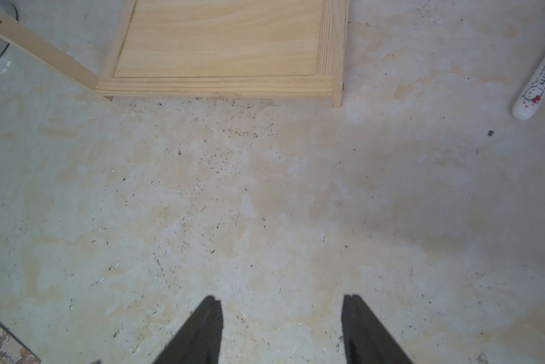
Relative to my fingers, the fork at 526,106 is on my right.
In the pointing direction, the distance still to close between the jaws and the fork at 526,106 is 14 centimeters.
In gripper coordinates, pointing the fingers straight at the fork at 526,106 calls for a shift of 20 centimeters right and 4 centimeters up.
